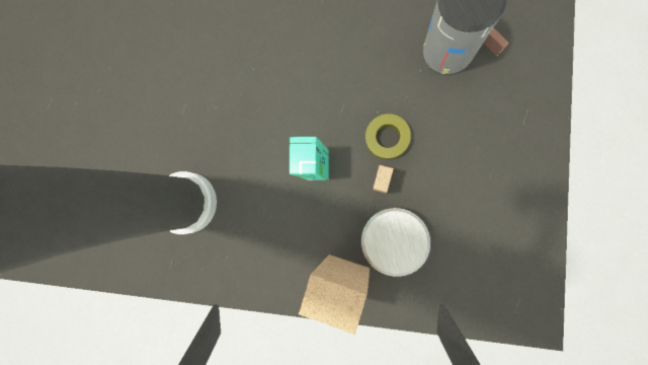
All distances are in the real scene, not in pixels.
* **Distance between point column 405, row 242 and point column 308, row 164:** 15.7 cm
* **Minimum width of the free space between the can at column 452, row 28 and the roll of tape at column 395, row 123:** 8.0 cm
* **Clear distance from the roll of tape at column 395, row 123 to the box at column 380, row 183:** 1.5 cm
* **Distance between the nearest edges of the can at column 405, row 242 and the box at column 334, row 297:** 0.8 cm
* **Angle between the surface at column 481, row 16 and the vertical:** 90 degrees
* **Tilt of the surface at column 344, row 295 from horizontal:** 0 degrees
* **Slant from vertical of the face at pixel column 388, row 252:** 90 degrees
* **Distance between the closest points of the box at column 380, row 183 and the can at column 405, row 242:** 2.0 cm
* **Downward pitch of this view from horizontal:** 80 degrees
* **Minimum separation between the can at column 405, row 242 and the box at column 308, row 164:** 7.8 cm
